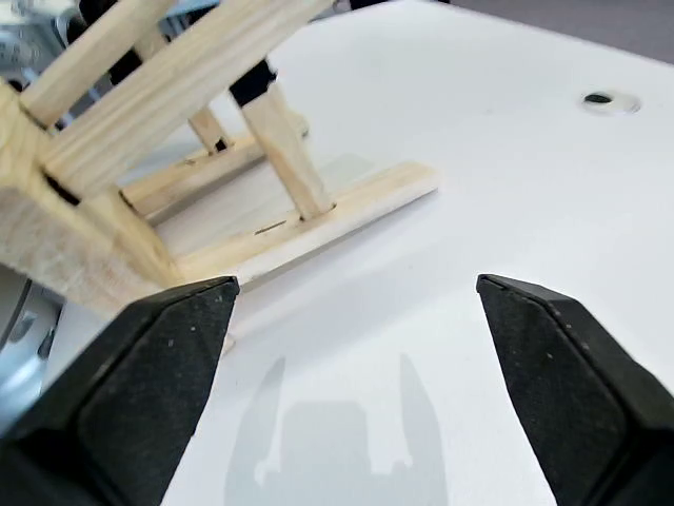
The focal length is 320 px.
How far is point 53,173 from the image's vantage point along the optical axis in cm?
14.3

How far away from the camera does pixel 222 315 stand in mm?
94

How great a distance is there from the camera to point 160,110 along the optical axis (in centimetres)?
14.5

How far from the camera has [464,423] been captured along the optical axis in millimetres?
168

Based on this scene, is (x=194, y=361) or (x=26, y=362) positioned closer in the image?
(x=194, y=361)

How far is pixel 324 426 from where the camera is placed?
181mm

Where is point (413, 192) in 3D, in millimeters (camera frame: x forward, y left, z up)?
(270, -53, 64)

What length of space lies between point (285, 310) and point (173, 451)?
16.7cm

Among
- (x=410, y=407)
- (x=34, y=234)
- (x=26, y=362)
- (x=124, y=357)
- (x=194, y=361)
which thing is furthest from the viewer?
(x=26, y=362)

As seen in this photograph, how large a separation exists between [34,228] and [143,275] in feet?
0.166

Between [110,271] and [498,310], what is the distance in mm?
174

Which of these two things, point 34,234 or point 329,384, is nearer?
point 34,234

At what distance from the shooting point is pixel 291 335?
0.725 feet

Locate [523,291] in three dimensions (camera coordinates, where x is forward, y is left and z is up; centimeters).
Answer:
(7.9, -4.3, -0.6)

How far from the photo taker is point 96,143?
144 millimetres

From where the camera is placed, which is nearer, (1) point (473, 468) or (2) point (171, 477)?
(2) point (171, 477)

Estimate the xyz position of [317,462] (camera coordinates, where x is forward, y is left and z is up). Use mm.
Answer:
(170, 17, -103)

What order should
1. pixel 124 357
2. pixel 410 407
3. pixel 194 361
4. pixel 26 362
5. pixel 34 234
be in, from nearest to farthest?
pixel 124 357, pixel 194 361, pixel 34 234, pixel 410 407, pixel 26 362

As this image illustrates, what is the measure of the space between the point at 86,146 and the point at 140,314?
0.125m

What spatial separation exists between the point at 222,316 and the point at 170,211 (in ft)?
1.007

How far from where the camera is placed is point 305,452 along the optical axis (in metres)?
0.174

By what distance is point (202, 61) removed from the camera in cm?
14.2

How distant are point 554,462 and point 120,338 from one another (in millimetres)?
89
